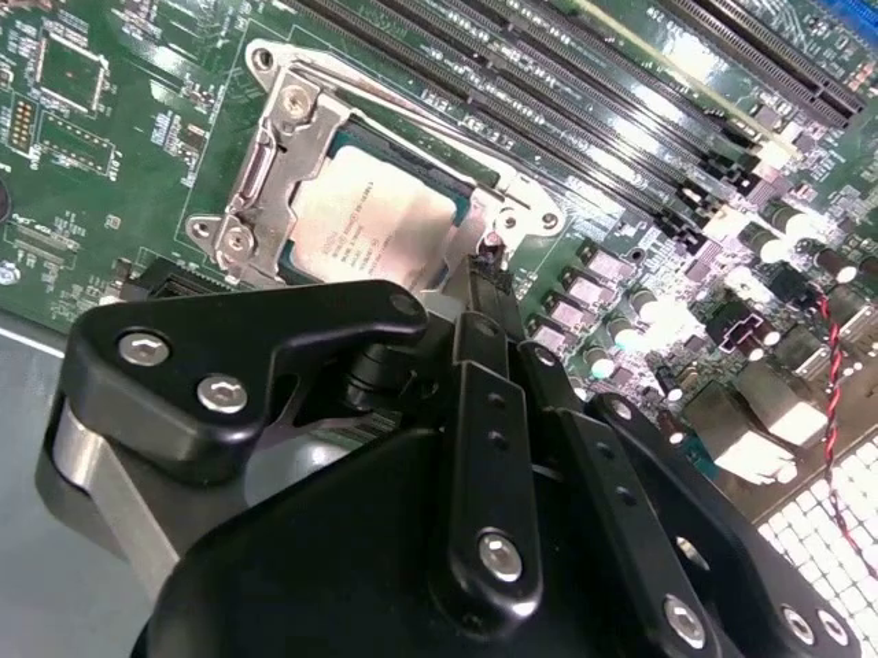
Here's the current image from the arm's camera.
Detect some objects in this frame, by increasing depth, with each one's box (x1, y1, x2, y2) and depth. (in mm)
green motherboard: [0, 0, 878, 411], 157 mm
red black twisted wire: [819, 295, 878, 580], 161 mm

